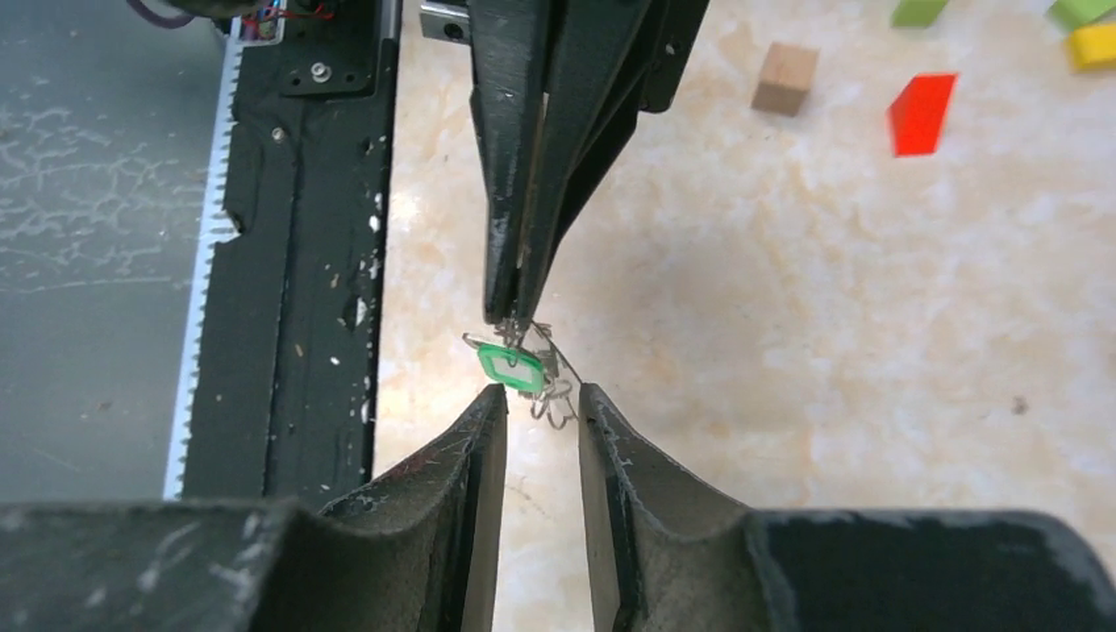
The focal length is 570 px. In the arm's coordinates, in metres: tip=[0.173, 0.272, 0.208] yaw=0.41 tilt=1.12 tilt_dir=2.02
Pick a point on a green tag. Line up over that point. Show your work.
Green tag: pixel (513, 368)
Spot straight below the gripper: (572, 435)
Gap right in the image ~ -0.009 m
Gap up in the image ~ 0.009 m
Image right, in the arm's axes = (cos(yaw), sin(yaw)) = (cos(0.41), sin(0.41)) = (0.917, 0.399)
Image up, in the arm's axes = (-sin(yaw), cos(yaw)) = (-0.399, 0.917)
Move = gap right * image right + gap up * image up = -0.009 * (0.917, 0.399) + 0.009 * (-0.399, 0.917) = (-0.012, 0.005) m
Target = tip + move = (0.173, 0.272) + (-0.012, 0.005) = (0.161, 0.277) m
Distance to move = sqrt((-0.012)**2 + 0.005**2) = 0.013 m
Lined up before the move (within 0.02 m)? 0.013 < 0.02, so yes
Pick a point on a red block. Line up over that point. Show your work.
Red block: pixel (916, 112)
Spot straight below the gripper: (572, 435)
Gap right in the image ~ 0.214 m
Gap up in the image ~ 0.194 m
Image right, in the arm's axes = (cos(yaw), sin(yaw)) = (cos(0.41), sin(0.41)) = (0.917, 0.399)
Image up, in the arm's axes = (-sin(yaw), cos(yaw)) = (-0.399, 0.917)
Move = gap right * image right + gap up * image up = 0.214 * (0.917, 0.399) + 0.194 * (-0.399, 0.917) = (0.119, 0.263) m
Target = tip + move = (0.173, 0.272) + (0.119, 0.263) = (0.292, 0.535) m
Distance to move = sqrt(0.119**2 + 0.263**2) = 0.289 m
Lined up before the move (within 0.02 m)? 0.289 >= 0.02, so no
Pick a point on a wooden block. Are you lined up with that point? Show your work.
Wooden block: pixel (792, 59)
Spot straight below the gripper: (572, 435)
Gap right in the image ~ 0.139 m
Gap up in the image ~ 0.227 m
Image right, in the arm's axes = (cos(yaw), sin(yaw)) = (cos(0.41), sin(0.41)) = (0.917, 0.399)
Image up, in the arm's axes = (-sin(yaw), cos(yaw)) = (-0.399, 0.917)
Move = gap right * image right + gap up * image up = 0.139 * (0.917, 0.399) + 0.227 * (-0.399, 0.917) = (0.037, 0.264) m
Target = tip + move = (0.173, 0.272) + (0.037, 0.264) = (0.210, 0.536) m
Distance to move = sqrt(0.037**2 + 0.264**2) = 0.267 m
Lined up (within 0.02 m)? 0.267 >= 0.02, so no
